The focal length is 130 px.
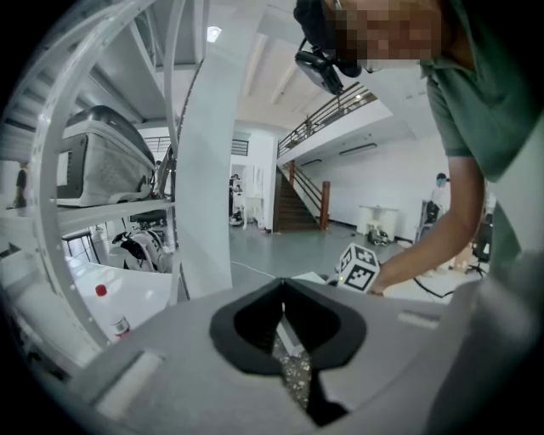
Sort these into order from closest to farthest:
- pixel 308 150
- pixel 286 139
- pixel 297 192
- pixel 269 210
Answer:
pixel 269 210 < pixel 308 150 < pixel 297 192 < pixel 286 139

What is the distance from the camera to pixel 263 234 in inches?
100.71

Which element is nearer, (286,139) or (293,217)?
(293,217)

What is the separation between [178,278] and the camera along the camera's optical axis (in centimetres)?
44.4

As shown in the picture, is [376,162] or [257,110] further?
[257,110]

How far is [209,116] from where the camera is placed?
412mm

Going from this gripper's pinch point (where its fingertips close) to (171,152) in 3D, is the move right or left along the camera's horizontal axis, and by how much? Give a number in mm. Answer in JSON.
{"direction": "left", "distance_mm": 434}

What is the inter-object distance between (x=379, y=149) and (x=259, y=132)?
5.985 metres

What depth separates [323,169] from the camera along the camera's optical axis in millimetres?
4619

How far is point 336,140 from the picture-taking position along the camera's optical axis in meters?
2.879

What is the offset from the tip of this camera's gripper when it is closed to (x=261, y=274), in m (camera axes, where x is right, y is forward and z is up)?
(-0.155, 1.113, -0.535)

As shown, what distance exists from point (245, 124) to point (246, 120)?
385 millimetres

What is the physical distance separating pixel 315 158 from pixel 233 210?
11.710ft

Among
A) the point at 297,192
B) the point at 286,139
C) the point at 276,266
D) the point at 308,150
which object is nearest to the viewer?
the point at 276,266

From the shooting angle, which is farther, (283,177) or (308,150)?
(283,177)

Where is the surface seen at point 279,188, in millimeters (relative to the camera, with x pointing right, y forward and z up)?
(68, 2647, 599)

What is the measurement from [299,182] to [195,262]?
4453 mm

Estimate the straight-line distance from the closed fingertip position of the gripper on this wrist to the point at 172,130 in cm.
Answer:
63.0

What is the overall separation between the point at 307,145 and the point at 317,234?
2814 mm

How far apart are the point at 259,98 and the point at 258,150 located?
15.223 feet

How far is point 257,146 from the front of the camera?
11.273 ft

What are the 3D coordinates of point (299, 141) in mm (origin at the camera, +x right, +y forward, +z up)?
(940, 4639, 3002)

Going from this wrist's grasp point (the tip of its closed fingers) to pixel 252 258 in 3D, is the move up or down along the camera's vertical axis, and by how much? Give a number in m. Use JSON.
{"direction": "down", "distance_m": 0.473}

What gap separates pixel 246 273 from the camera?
48.38 inches

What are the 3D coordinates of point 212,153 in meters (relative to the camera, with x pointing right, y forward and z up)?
(-0.247, 0.444, 0.249)

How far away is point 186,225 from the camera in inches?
17.46

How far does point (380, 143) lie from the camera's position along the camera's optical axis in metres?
2.621
